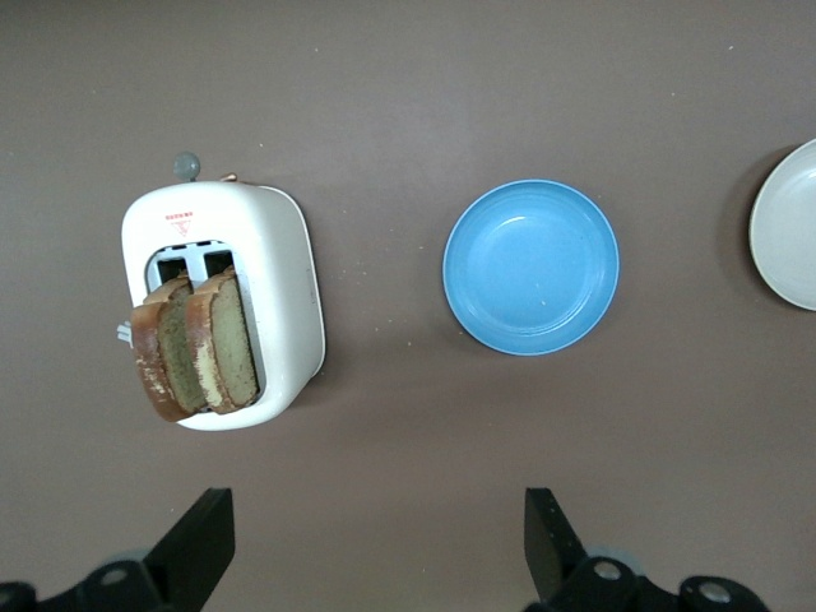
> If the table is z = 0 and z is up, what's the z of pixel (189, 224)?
about 16.3 cm
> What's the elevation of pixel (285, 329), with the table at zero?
about 15.0 cm
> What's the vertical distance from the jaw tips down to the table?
about 43.0 cm
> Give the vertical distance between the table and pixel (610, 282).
about 1.8 cm
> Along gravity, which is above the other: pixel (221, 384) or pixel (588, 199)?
pixel (221, 384)
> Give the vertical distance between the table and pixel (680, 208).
about 0.0 cm
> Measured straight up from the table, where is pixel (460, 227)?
about 1.9 cm
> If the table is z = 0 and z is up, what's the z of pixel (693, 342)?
about 0.0 cm
